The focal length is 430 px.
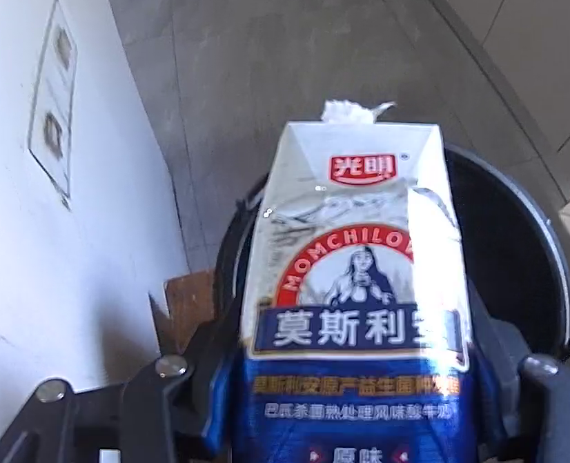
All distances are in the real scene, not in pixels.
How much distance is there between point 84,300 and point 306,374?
277mm

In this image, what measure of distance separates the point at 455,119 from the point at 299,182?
119.1cm

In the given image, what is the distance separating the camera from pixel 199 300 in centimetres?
48.5

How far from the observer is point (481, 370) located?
0.257 feet

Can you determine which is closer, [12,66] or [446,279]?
[446,279]

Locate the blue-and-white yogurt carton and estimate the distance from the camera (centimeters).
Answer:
[359,315], 8.3 centimeters

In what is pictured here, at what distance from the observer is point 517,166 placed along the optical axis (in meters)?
1.077

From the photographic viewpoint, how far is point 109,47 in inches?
21.39

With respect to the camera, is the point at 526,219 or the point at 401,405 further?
the point at 526,219

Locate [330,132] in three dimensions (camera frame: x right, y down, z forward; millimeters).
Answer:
(12, -26, 109)

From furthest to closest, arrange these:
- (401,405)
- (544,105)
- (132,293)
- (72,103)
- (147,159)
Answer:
(544,105), (147,159), (132,293), (72,103), (401,405)

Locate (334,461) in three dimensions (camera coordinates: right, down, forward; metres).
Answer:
(0.008, 0.043, 0.071)

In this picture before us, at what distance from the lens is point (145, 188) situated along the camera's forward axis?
2.204 ft

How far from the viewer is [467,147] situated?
1.100m

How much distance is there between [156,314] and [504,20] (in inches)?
45.76

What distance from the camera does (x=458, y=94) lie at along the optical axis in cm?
117.7

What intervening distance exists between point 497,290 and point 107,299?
1.109 feet

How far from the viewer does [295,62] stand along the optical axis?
1.211m
